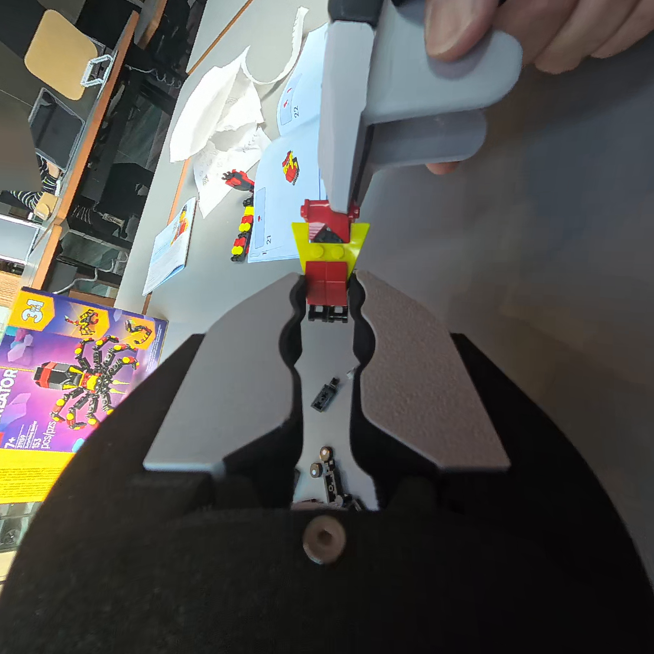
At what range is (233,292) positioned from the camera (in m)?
0.33

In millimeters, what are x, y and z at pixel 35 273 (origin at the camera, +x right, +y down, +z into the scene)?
(-1195, -227, 1423)

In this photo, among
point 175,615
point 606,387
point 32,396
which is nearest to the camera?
point 175,615

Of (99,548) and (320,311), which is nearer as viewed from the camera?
(99,548)

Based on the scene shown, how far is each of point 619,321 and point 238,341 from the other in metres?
0.14

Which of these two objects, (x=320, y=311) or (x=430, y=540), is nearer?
(x=430, y=540)

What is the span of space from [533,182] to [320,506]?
0.651 feet

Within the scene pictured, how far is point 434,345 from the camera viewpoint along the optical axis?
0.298 feet

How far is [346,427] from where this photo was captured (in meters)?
0.20

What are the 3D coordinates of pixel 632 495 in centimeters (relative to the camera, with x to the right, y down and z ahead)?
(10.0, 5.4, 11.9)

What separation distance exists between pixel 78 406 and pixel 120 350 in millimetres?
64

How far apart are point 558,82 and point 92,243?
5.13 meters

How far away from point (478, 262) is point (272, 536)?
0.519 ft

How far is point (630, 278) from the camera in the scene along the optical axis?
129 mm

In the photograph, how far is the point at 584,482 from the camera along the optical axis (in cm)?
6.3

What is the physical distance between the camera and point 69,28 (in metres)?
1.60

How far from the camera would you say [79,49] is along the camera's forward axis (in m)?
1.65

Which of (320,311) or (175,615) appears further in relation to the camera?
(320,311)

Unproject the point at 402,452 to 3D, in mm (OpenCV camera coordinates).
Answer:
(14, 23, 68)

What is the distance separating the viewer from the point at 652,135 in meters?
0.13

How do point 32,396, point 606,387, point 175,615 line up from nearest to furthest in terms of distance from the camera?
1. point 175,615
2. point 606,387
3. point 32,396

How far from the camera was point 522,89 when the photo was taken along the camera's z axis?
17.5 cm

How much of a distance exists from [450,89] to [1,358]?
40.6 cm
